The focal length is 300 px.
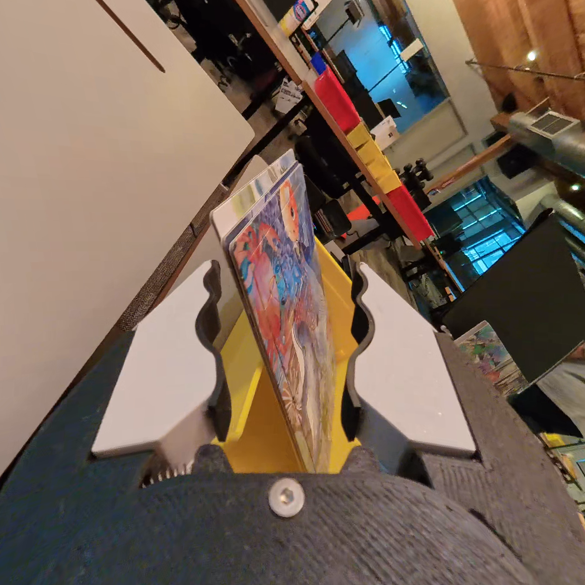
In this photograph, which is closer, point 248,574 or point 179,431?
point 248,574

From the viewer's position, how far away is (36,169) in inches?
8.40

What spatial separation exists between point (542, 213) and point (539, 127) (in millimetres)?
5381

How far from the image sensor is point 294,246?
25.6cm

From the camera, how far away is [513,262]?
1.910ft

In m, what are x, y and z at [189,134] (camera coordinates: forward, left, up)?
(0.411, 0.143, 0.218)

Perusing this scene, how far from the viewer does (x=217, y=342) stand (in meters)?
0.29

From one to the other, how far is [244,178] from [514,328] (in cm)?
66.2

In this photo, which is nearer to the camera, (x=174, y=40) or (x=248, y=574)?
(x=248, y=574)

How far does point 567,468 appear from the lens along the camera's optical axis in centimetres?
378.1

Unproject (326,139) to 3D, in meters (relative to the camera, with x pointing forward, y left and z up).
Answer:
(1.768, -0.201, 0.905)

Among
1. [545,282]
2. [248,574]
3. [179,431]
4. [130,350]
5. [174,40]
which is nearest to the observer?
[248,574]

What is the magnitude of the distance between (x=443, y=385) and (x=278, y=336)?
0.13 metres

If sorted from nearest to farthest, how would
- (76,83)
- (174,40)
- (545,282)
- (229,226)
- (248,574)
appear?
(248,574), (229,226), (76,83), (174,40), (545,282)

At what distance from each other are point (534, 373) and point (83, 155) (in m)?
1.02

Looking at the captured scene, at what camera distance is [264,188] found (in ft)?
0.69

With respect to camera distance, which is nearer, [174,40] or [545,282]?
[174,40]

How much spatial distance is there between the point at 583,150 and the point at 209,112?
16.955ft

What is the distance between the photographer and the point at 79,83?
11.47 inches

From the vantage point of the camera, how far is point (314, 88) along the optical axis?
5.180 feet

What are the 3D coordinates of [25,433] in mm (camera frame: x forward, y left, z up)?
(142, 129, -68)

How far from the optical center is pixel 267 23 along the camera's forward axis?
1.50m

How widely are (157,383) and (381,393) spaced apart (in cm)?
5.6
